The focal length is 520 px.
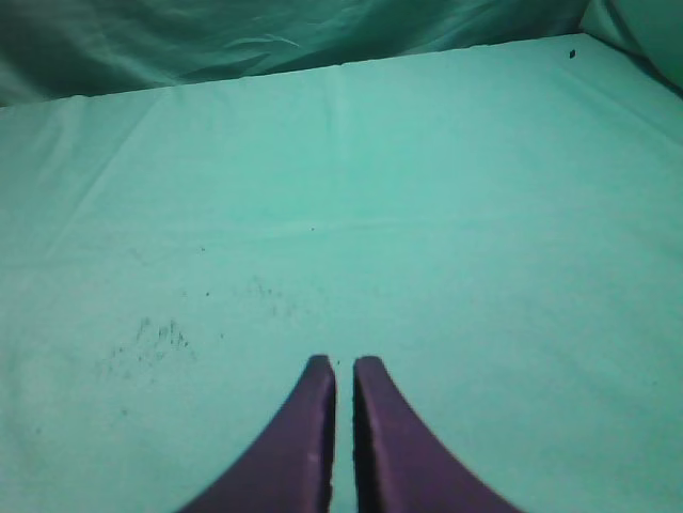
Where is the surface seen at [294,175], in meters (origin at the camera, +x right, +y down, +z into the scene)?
(-0.045, -0.055, 0.469)

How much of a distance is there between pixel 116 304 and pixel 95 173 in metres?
0.218

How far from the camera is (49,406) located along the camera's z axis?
30.1 cm

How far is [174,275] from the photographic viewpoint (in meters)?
0.382

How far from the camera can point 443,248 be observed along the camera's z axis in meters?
0.362

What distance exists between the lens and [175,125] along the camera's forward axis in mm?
594

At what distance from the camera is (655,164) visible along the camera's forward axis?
15.72 inches

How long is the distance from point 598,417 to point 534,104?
13.38 inches

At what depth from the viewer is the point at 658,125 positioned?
44.2cm

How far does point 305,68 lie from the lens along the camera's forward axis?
28.35 inches

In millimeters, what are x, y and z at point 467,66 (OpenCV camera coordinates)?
(142, -195, 602)

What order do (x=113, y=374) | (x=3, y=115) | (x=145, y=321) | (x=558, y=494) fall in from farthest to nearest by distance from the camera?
(x=3, y=115)
(x=145, y=321)
(x=113, y=374)
(x=558, y=494)

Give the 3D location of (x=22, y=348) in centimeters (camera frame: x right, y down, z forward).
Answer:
(-20.8, 7.2, 34.2)

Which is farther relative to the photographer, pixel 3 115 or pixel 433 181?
pixel 3 115

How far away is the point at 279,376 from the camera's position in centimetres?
29.5

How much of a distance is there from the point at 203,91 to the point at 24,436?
48.0 cm

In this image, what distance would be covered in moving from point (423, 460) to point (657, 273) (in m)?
0.296

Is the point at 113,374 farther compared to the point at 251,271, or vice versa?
the point at 251,271

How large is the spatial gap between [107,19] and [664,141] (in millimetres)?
665

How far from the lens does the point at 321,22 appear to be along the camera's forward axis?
26.83 inches

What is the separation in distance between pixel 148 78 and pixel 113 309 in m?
0.482

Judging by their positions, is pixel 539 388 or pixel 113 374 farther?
pixel 113 374

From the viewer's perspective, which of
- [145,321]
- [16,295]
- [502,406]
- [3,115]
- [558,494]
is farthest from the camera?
[3,115]
